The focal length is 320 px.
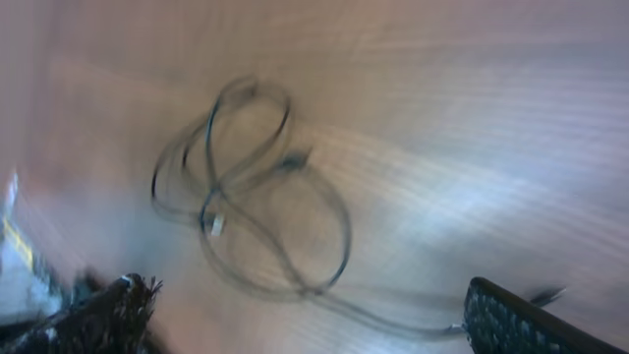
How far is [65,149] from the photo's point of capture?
26.64 inches

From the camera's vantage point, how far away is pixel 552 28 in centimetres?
26.4

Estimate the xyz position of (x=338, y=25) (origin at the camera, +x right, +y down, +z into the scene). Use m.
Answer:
(0.031, -0.174, 0.368)

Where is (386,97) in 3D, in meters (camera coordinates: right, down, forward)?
(0.078, -0.081, 0.331)

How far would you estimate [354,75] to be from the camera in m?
0.351

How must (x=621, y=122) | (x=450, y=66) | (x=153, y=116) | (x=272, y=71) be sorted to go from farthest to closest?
(x=153, y=116) → (x=272, y=71) → (x=450, y=66) → (x=621, y=122)

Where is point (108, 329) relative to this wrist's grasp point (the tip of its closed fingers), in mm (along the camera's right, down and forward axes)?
(-50, 3, -17)

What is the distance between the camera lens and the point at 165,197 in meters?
0.492

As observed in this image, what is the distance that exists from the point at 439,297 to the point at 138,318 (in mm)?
267

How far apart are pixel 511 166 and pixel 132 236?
54.5 centimetres

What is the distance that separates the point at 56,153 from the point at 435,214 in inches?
31.20

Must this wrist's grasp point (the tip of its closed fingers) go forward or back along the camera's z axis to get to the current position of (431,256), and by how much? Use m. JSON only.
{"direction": "forward", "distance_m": 0.199}

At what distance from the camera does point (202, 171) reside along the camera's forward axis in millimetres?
456

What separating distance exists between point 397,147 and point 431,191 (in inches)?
2.13

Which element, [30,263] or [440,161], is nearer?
[440,161]

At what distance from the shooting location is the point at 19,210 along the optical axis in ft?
2.504

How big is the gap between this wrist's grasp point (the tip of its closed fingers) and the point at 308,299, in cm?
27.8

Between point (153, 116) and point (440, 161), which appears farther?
point (153, 116)

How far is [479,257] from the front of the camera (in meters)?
0.275

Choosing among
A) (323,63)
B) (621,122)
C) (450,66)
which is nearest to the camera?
(621,122)

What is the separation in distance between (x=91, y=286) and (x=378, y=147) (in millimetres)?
561

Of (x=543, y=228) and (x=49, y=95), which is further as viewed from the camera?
(x=49, y=95)

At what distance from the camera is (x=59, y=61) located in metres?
0.732

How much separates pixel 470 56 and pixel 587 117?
0.105 metres

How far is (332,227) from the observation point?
0.346 meters

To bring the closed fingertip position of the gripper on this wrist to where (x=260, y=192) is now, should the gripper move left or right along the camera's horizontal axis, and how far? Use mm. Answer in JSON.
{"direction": "left", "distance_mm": 63}

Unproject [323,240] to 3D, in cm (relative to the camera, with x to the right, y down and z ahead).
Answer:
(1.3, 7.1, 35.0)
